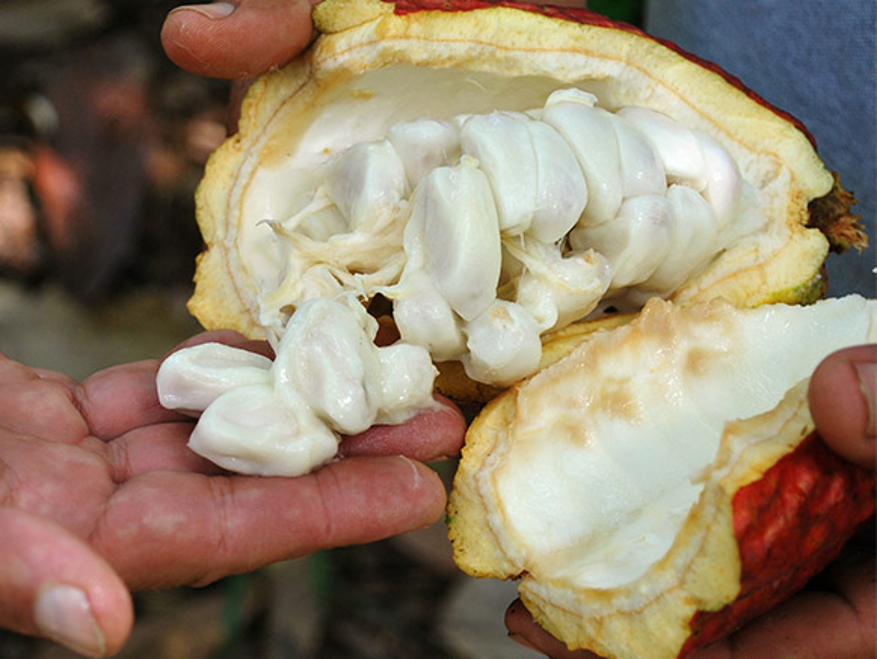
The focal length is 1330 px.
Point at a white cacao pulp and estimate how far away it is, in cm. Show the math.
Pixel: (459, 261)
Opposite edges: (174, 406), (708, 139)
Apparent size = √((708 - 174)² + (406 - 139)²) = 597 px
Physical size ≈ 12.4 cm
Distance from the camera = focal length × physical size / apparent size = 1330 × 12.4 / 597 = 27.6 cm
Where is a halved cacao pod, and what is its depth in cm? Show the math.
Pixel: (663, 475)
Opposite edges: (476, 575), (874, 340)
Apparent size = √((874 - 476)² + (575 - 340)²) = 462 px
Physical size ≈ 9.2 cm
Distance from the camera = focal length × physical size / apparent size = 1330 × 9.2 / 462 = 26.5 cm
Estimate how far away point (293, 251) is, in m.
0.281
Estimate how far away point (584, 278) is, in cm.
27.6
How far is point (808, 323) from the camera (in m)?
0.275
